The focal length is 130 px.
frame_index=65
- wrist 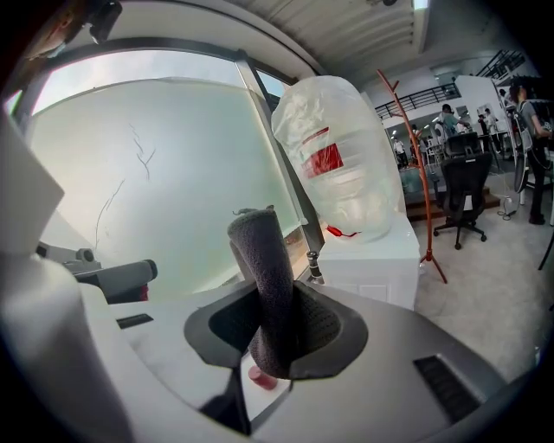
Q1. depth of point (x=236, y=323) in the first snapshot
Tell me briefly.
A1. Around 6.7 centimetres.

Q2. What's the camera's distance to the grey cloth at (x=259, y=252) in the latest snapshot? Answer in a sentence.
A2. Its depth is about 8.8 centimetres.

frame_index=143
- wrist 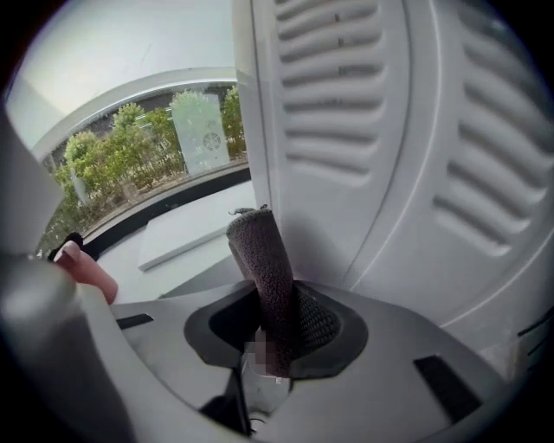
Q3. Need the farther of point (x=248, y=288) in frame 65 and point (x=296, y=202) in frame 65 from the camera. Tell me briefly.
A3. Probably point (x=296, y=202) in frame 65.

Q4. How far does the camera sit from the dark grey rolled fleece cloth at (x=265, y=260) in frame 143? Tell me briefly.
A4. Looks like 9.1 centimetres.

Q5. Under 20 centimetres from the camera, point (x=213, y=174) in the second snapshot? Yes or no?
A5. No.

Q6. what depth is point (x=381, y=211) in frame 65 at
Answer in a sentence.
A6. Point (x=381, y=211) in frame 65 sits about 27.3 centimetres away.

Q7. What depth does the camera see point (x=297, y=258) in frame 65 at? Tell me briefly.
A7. Maybe 103.1 centimetres.

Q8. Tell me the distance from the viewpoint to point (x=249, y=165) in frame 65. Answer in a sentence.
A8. Point (x=249, y=165) in frame 65 sits about 78.7 centimetres away.

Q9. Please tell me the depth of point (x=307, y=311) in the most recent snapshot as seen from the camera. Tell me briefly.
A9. Roughly 7.7 centimetres.

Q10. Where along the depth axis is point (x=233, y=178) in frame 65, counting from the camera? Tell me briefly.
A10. Around 70.3 centimetres.

